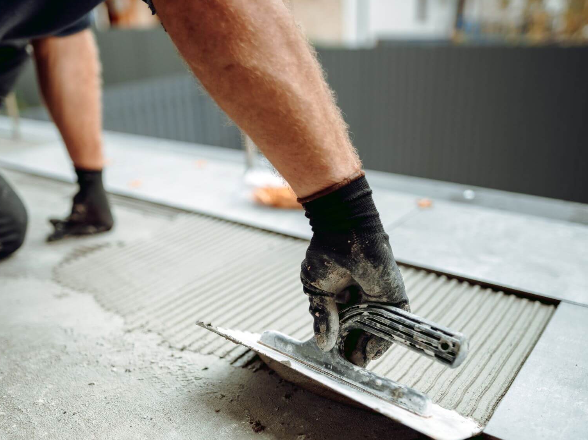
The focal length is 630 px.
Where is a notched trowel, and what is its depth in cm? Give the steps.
Pixel: (367, 380)
Edges: (198, 323), (479, 426)
Size in pixels = √((479 − 198)² + (426 − 323)²) = 299 px
Physical size ≈ 28.3 cm
Distance = focal length × physical size / size in pixels = 630 × 28.3 / 299 = 59.6 cm
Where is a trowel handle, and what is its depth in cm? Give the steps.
Pixel: (405, 330)
Edges: (340, 312), (466, 351)
Size in pixels = √((466 − 340)² + (351 − 312)²) = 132 px
Physical size ≈ 12.2 cm
Distance = focal length × physical size / size in pixels = 630 × 12.2 / 132 = 58.2 cm
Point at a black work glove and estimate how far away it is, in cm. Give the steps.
Pixel: (348, 267)
Edges: (344, 185), (354, 363)
Size in pixels = √((354 − 344)² + (363 − 185)²) = 178 px
Physical size ≈ 16.8 cm
Distance = focal length × physical size / size in pixels = 630 × 16.8 / 178 = 59.5 cm
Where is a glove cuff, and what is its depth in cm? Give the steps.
Pixel: (344, 209)
Edges: (304, 214), (374, 206)
Size in pixels = √((374 − 304)² + (214 − 206)²) = 70 px
Physical size ≈ 6.4 cm
Distance = focal length × physical size / size in pixels = 630 × 6.4 / 70 = 57.6 cm
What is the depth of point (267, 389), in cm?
67.8
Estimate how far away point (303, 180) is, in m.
0.567
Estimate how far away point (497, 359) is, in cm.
70.5
